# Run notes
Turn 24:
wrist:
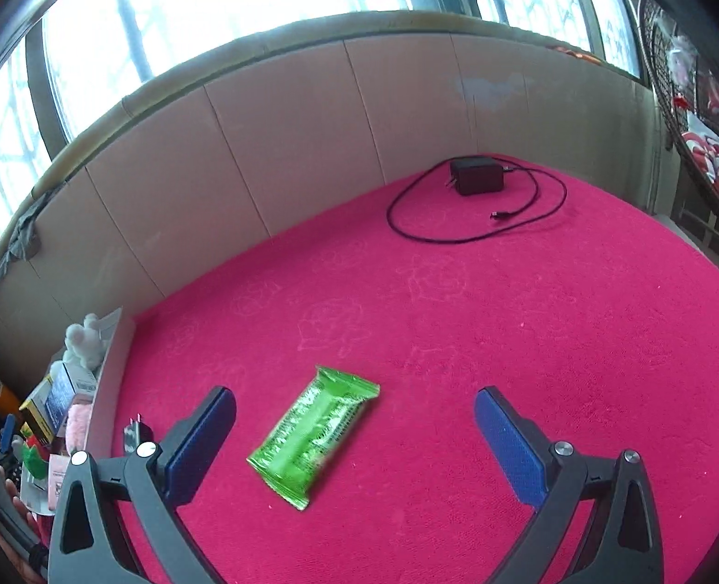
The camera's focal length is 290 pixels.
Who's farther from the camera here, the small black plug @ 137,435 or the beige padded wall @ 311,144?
The beige padded wall

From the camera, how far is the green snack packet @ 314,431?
16.1 cm

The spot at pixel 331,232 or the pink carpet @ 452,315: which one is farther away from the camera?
The spot at pixel 331,232

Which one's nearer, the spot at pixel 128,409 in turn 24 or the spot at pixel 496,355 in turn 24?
The spot at pixel 496,355 in turn 24

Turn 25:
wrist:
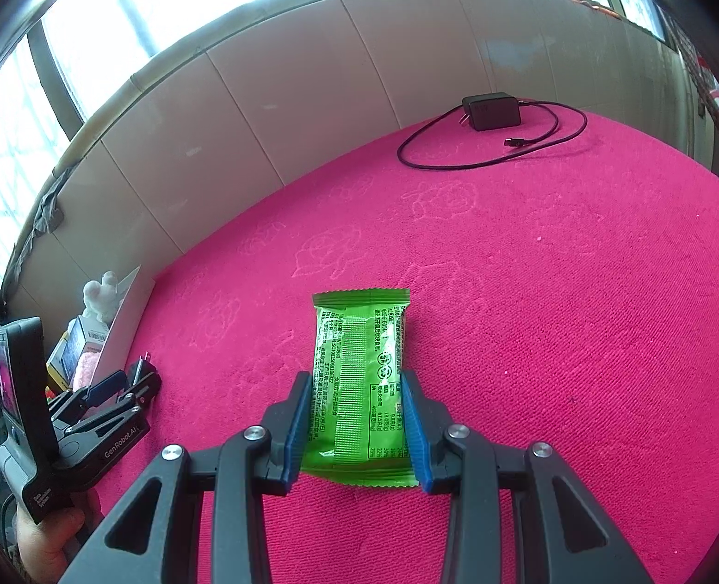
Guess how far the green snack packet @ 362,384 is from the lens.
11.0 cm

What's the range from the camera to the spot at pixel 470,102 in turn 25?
26.9 cm

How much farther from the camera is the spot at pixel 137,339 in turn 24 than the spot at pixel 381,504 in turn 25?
22.2 cm

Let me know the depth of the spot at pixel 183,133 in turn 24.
27.5 cm

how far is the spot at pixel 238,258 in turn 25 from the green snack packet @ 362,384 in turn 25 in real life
23.3 cm

